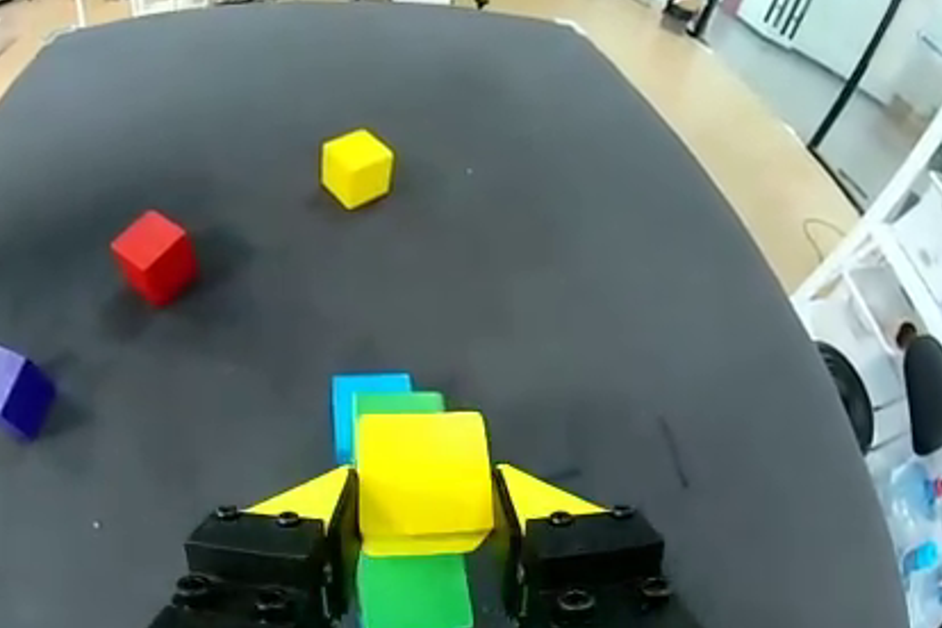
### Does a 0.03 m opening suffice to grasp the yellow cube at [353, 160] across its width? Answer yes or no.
no

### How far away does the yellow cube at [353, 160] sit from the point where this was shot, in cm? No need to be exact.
26 cm

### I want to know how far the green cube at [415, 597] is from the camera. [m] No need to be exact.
0.11 m

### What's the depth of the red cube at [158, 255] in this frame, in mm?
197 mm

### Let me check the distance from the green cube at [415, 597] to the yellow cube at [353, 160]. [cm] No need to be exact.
22 cm

